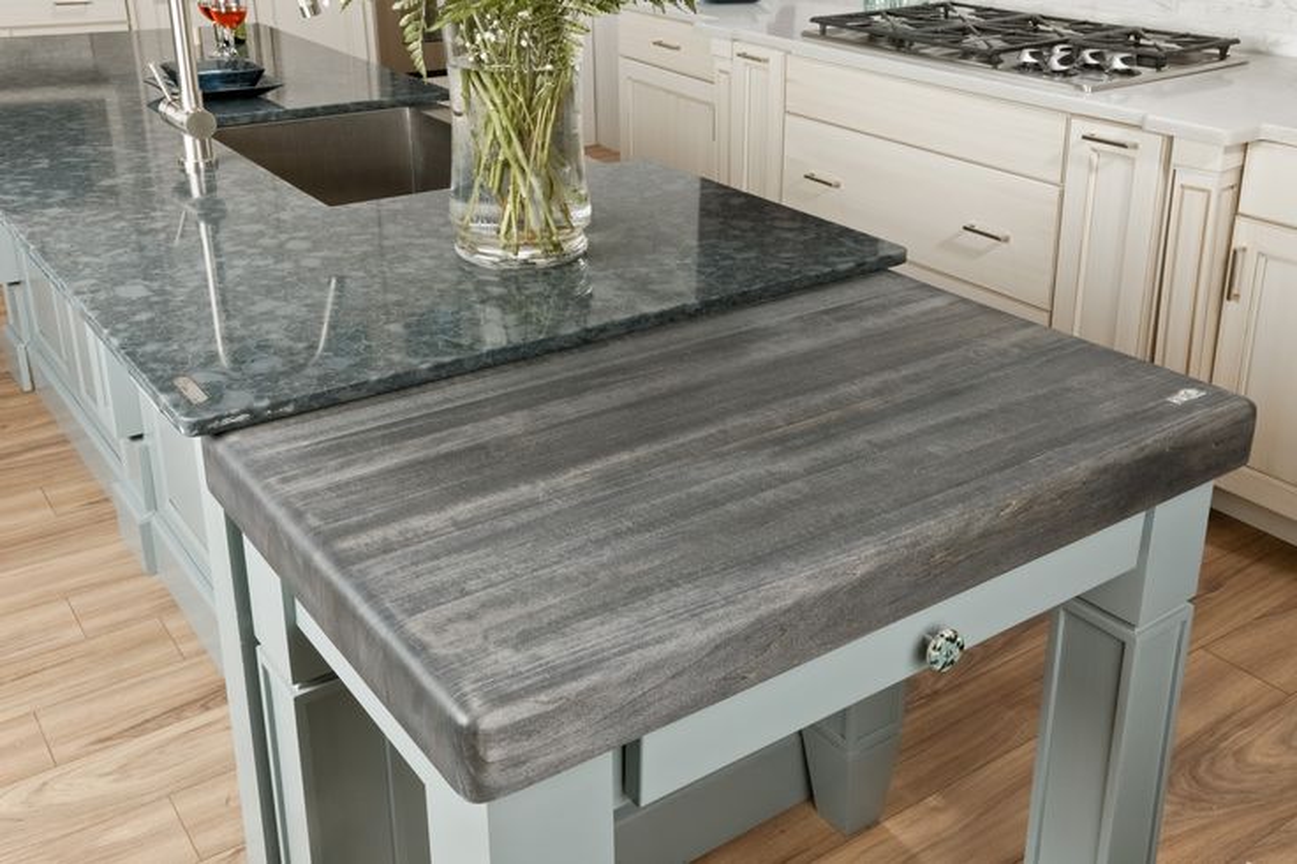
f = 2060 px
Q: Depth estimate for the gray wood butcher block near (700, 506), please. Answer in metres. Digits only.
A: 1.974
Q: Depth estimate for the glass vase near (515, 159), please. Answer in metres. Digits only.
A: 2.298
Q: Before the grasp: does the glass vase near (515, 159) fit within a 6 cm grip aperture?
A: No.
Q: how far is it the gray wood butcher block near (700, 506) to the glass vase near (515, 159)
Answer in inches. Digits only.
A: 21.0
